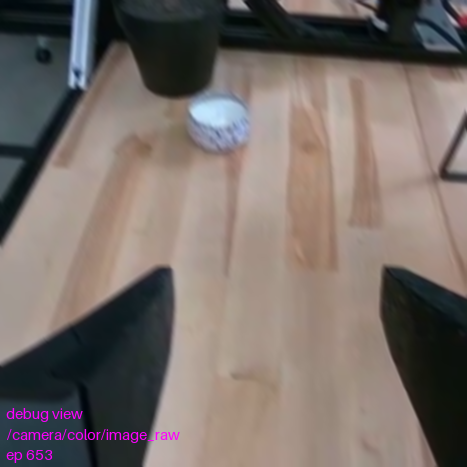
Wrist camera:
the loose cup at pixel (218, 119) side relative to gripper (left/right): left
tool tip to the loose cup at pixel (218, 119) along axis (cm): 34.2
